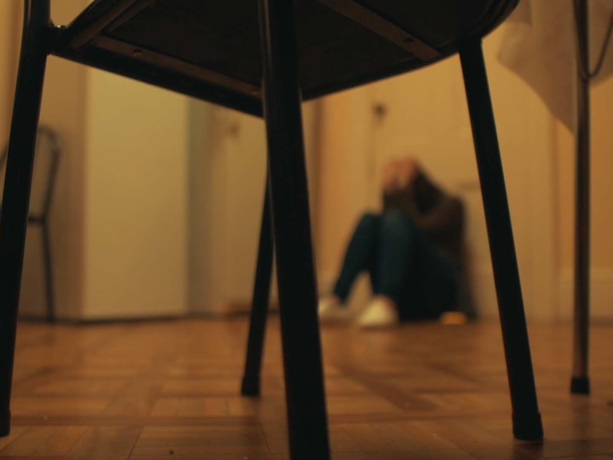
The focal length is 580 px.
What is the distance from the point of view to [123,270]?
2306 millimetres

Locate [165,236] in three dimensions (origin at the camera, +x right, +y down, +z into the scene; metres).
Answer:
(-0.60, 0.03, 2.47)

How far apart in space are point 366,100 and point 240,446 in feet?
8.50

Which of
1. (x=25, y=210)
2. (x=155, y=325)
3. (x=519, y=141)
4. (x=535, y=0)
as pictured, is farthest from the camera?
(x=519, y=141)

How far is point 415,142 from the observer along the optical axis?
2.86 meters

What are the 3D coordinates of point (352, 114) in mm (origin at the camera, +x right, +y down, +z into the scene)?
(235, -588, 2963)

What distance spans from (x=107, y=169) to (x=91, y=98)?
0.90ft

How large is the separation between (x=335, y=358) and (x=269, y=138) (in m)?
0.90

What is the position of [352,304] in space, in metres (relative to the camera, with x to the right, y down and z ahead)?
(0.23, 0.36, 2.87)

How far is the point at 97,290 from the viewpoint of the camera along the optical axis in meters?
2.22

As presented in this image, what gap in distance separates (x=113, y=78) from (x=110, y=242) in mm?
648

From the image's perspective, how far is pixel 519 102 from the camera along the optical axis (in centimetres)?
251

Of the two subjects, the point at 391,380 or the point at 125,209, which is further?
the point at 125,209

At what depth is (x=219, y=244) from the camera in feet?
9.59

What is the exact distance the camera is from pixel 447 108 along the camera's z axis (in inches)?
110

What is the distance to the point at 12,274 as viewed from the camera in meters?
0.48

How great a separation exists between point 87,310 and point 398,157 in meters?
1.59

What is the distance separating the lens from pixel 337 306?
223cm

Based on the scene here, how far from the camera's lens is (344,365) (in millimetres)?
1067

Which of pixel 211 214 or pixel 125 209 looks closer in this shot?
pixel 125 209

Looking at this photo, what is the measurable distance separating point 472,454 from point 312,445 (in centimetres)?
23

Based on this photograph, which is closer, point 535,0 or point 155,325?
point 535,0

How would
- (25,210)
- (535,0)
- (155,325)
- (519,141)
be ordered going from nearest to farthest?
(25,210), (535,0), (155,325), (519,141)
